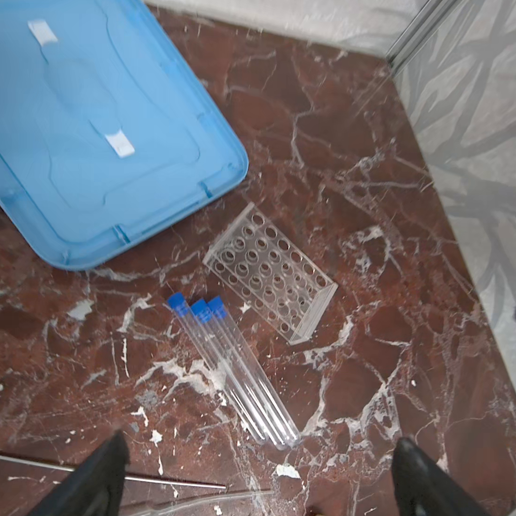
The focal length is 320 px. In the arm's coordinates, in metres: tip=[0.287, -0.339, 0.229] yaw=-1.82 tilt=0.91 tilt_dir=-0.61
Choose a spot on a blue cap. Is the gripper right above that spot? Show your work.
Blue cap: pixel (216, 305)
Where the gripper would land: (153, 426)
Error right in the image ≈ 0.050 m
Error up in the image ≈ 0.105 m
Image right, in the arm's axes = (cos(yaw), sin(yaw)) = (cos(-1.82), sin(-1.82)) = (-0.247, -0.969)
Image up, in the arm's axes = (-sin(yaw), cos(yaw)) = (0.969, -0.247)
Move = error right × image right + error up × image up = 0.050 × (-0.247, -0.969) + 0.105 × (0.969, -0.247) = (0.089, -0.074) m
New position = tip + move = (0.287, -0.339) + (0.089, -0.074) = (0.376, -0.413) m
Distance to move = √(0.089² + (-0.074)²) = 0.116 m
Lined up (within 0.02 m)? 0.116 ≥ 0.02, so no
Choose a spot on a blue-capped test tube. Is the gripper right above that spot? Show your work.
Blue-capped test tube: pixel (244, 359)
Where the gripper would land: (153, 426)
Error right in the image ≈ 0.083 m
Error up in the image ≈ 0.056 m
Image right, in the arm's axes = (cos(yaw), sin(yaw)) = (cos(-1.82), sin(-1.82)) = (-0.247, -0.969)
Image up, in the arm's axes = (-sin(yaw), cos(yaw)) = (0.969, -0.247)
Move = error right × image right + error up × image up = 0.083 × (-0.247, -0.969) + 0.056 × (0.969, -0.247) = (0.034, -0.094) m
New position = tip + move = (0.287, -0.339) + (0.034, -0.094) = (0.321, -0.433) m
Distance to move = √(0.034² + (-0.094)²) = 0.100 m
Lined up (within 0.02 m)? 0.100 ≥ 0.02, so no
